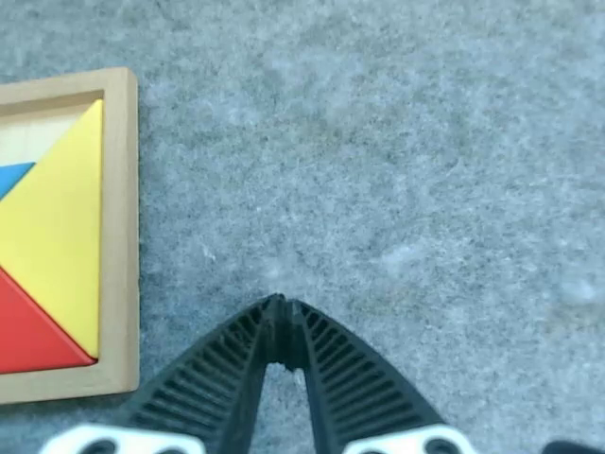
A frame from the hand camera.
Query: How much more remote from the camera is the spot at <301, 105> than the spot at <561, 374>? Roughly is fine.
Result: 3 cm
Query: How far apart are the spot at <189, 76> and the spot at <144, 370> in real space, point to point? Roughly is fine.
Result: 11 cm
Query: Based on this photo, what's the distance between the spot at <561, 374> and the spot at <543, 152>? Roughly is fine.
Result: 7 cm
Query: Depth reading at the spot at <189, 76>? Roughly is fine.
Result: 17 cm
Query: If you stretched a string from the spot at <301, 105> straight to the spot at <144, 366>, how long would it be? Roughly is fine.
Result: 11 cm
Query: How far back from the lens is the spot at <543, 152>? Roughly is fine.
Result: 15 cm
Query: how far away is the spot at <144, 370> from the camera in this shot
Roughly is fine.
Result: 15 cm
